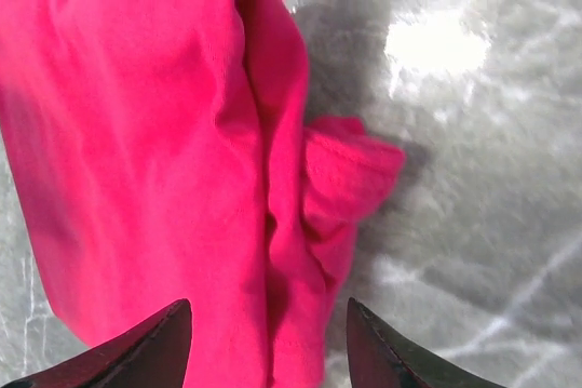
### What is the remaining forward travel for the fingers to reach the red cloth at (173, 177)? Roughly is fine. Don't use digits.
two inches

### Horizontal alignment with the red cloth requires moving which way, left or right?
left

